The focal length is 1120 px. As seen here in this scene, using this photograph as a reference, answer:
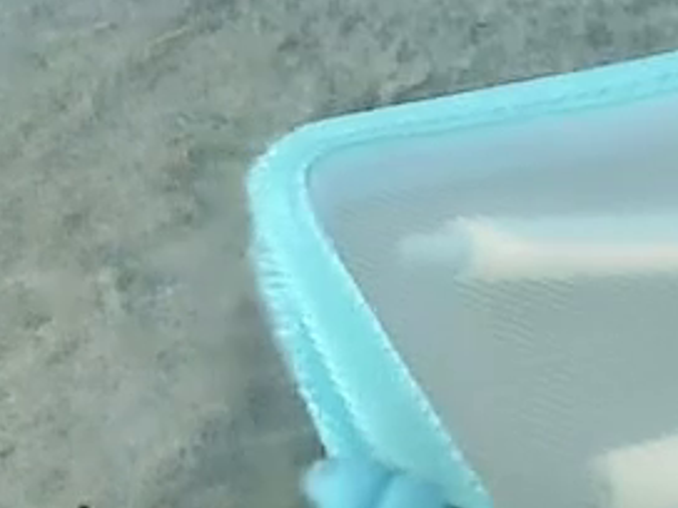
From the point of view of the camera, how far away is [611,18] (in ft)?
0.91

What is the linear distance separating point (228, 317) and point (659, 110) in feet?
0.31

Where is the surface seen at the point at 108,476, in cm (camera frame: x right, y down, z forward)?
(-4.7, 4.5, 22.2)

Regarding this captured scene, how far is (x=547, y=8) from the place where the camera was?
0.922 feet

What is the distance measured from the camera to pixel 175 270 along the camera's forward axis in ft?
0.82

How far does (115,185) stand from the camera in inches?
10.39

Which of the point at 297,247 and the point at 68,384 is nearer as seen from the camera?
the point at 297,247

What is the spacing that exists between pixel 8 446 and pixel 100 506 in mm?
26

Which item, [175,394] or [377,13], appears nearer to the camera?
[175,394]

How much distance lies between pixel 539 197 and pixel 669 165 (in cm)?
2.7

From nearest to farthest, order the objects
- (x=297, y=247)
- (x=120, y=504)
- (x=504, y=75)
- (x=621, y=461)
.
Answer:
(x=297, y=247), (x=621, y=461), (x=120, y=504), (x=504, y=75)

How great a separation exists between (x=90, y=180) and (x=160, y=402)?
2.50 inches

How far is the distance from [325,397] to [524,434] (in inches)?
2.13

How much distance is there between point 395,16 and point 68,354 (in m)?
0.12

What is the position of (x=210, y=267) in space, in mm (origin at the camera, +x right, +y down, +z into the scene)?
(-28, 3, 249)

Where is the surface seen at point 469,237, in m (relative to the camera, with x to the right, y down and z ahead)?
(0.023, -0.003, 0.204)

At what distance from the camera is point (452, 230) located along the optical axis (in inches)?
8.05

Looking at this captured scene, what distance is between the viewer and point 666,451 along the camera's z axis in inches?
7.68

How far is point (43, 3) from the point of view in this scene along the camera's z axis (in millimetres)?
300

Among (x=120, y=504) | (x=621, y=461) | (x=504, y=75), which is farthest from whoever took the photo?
(x=504, y=75)

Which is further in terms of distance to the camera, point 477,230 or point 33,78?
point 33,78

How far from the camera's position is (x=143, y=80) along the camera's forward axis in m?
0.28

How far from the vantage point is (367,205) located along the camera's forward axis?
7.89 inches
